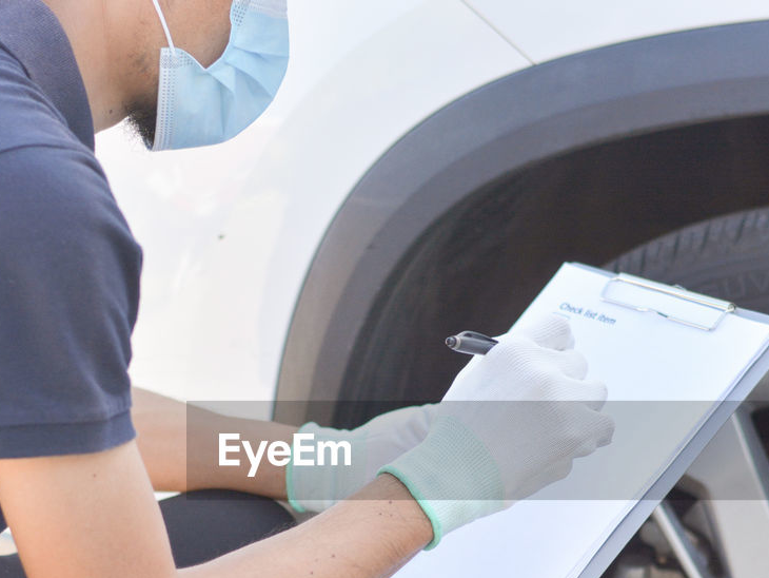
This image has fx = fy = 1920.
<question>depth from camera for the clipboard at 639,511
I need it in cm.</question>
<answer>123.5 cm.</answer>
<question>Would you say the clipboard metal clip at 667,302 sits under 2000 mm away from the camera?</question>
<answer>Yep.</answer>
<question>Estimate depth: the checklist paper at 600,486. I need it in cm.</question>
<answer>126.7 cm.</answer>
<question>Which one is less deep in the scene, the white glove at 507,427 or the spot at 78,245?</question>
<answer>The spot at 78,245.</answer>
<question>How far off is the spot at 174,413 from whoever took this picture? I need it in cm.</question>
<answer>143.2 cm.</answer>
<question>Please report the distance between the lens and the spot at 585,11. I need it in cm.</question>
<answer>132.1 cm.</answer>
